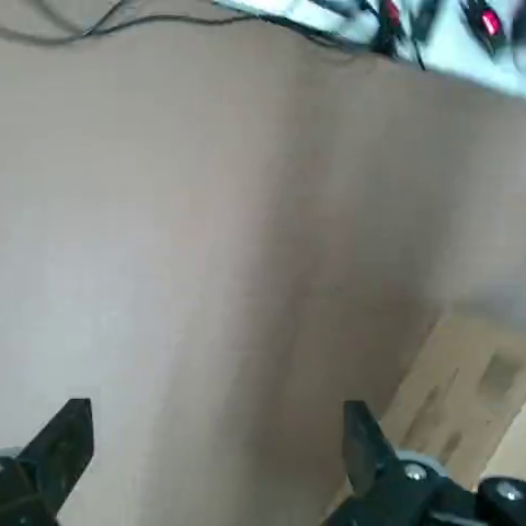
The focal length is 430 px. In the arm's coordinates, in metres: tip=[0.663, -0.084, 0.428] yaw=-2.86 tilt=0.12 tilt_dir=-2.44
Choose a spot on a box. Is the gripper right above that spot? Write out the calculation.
Box: at (482, 400)
Where the gripper would land: (208, 281)
Error right in the picture ~ 0.302 m
Error up in the picture ~ -0.121 m
Picture right, in the arm's axes = (cos(yaw), sin(yaw)) = (cos(-2.86), sin(-2.86)) = (-0.961, -0.278)
Picture up, in the arm's axes = (-sin(yaw), cos(yaw)) = (0.278, -0.961)
Move = error right * picture right + error up * picture up = 0.302 * (-0.961, -0.278) + (-0.121) * (0.278, -0.961) = (-0.324, 0.032) m
Target = tip + move = (0.663, -0.084) + (-0.324, 0.032) = (0.339, -0.052) m
Distance to move = sqrt((-0.324)**2 + 0.032**2) = 0.326 m
Lined up (within 0.02 m)? 0.326 >= 0.02, so no
